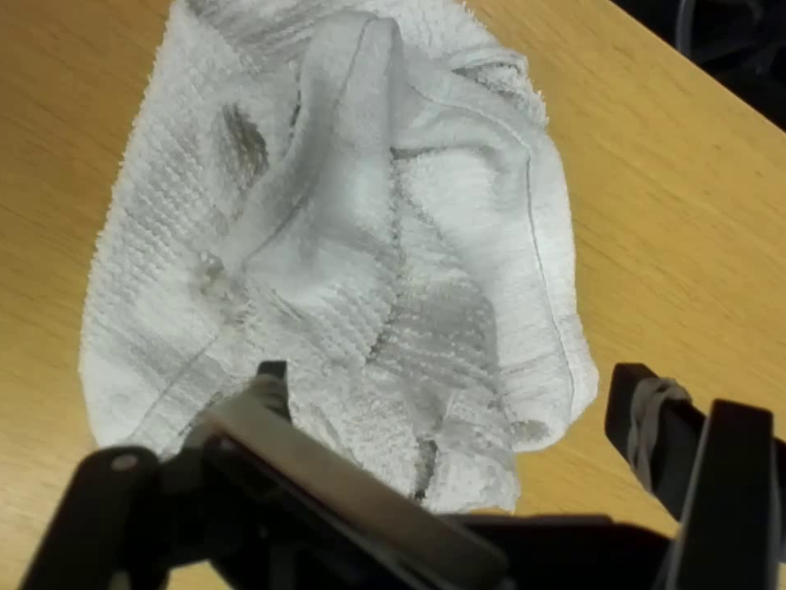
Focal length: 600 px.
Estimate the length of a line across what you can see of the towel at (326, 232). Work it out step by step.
True size ≈ 17.8 cm
Endpoints: (113, 189), (573, 282)
Size in the image = √((573 - 113)² + (282 - 189)²) = 469 px
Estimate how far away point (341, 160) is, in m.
0.19
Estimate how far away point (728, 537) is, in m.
0.08
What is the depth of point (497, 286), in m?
0.23
